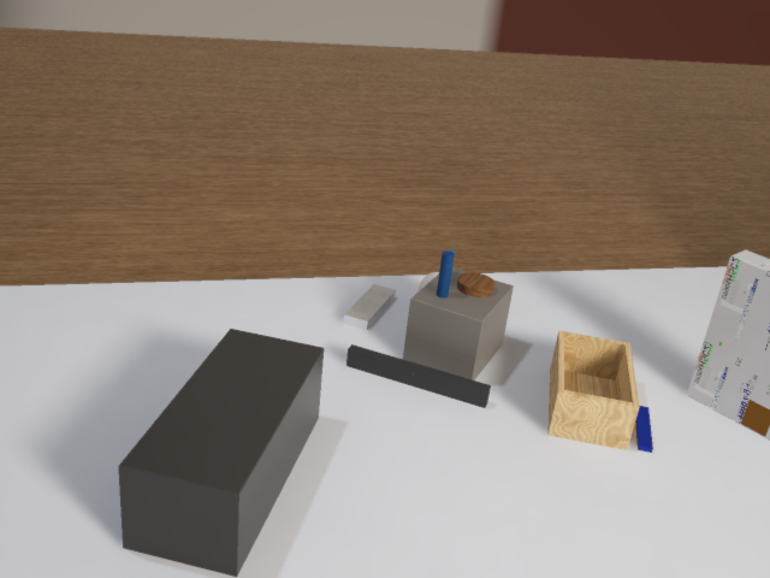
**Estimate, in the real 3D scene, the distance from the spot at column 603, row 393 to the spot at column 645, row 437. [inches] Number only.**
2.6

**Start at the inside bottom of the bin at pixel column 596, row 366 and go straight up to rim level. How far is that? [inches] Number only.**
1.5

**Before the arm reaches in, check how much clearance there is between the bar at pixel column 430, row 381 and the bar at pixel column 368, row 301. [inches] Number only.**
2.4

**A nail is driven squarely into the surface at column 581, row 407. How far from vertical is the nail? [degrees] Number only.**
90

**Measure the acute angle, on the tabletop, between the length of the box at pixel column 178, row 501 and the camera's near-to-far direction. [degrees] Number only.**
10

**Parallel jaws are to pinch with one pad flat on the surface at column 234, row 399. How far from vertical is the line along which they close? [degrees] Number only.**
0

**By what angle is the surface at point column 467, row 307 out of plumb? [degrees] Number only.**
90

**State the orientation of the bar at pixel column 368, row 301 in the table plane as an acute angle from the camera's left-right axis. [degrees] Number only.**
69

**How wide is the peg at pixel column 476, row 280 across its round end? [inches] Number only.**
1.4

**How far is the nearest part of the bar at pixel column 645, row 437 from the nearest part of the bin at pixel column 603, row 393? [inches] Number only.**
0.4

